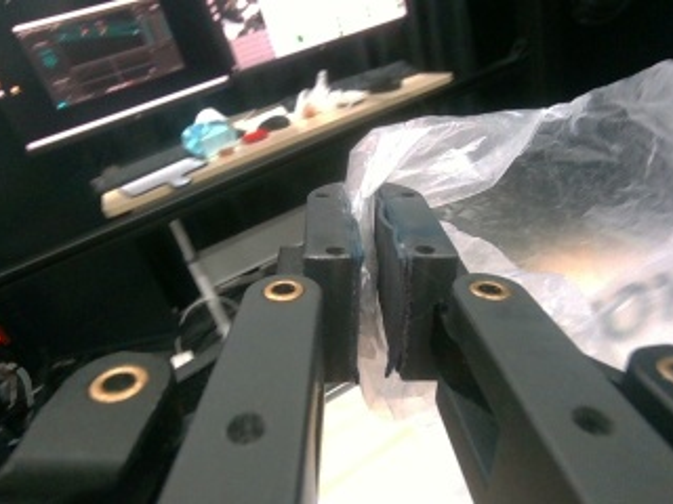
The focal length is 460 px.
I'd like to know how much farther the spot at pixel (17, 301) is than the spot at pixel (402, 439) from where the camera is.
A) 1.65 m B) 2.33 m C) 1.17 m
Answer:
C)
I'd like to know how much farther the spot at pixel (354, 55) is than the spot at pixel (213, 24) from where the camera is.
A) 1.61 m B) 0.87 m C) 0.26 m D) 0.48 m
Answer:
D)
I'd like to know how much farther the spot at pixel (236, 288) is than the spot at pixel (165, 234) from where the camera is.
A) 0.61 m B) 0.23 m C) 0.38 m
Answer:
B)
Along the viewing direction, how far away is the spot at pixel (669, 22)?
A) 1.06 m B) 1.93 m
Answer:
A)
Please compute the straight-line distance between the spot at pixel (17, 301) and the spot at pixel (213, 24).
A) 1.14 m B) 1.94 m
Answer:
A)
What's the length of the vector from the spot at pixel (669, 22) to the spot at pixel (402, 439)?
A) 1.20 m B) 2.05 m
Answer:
A)
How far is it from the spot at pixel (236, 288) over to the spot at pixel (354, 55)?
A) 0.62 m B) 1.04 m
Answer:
B)
